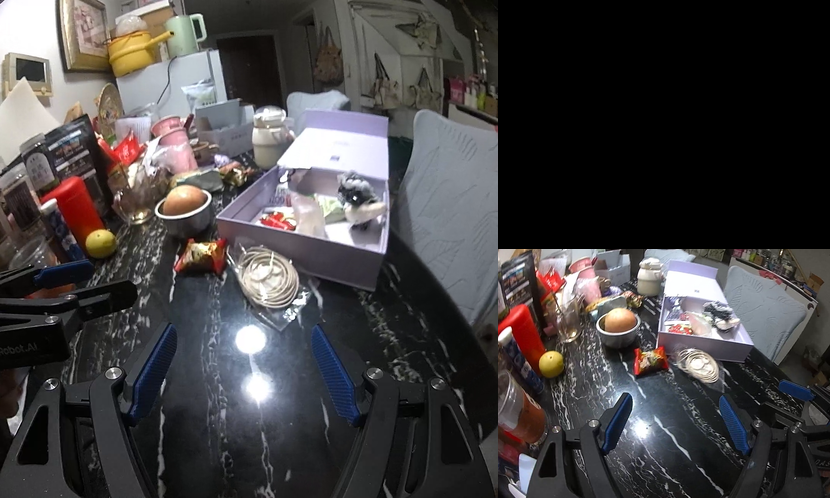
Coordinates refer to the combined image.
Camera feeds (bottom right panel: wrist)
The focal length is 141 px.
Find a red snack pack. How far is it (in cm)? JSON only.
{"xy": [650, 360], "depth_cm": 25.6}
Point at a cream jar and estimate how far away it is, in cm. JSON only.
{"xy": [650, 279], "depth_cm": 45.8}
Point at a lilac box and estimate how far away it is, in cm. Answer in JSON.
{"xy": [704, 345], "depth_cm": 29.2}
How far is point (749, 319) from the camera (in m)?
0.585
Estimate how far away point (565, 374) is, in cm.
22.6
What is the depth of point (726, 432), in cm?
20.3
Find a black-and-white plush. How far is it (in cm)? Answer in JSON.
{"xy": [720, 314], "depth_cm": 35.5}
